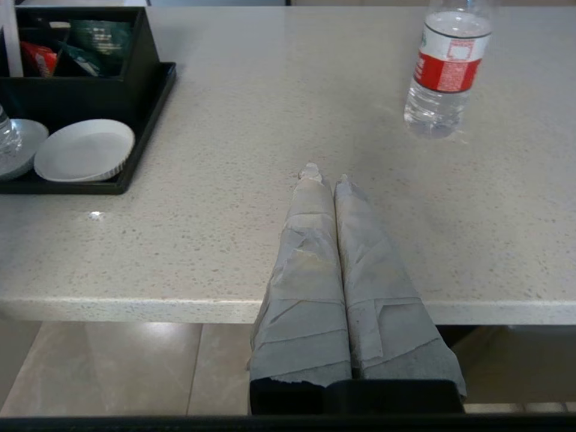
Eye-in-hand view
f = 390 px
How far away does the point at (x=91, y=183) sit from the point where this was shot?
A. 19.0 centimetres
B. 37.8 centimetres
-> B
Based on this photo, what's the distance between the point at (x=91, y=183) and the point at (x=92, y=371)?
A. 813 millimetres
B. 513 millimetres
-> A
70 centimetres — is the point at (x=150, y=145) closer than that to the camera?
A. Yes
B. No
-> A
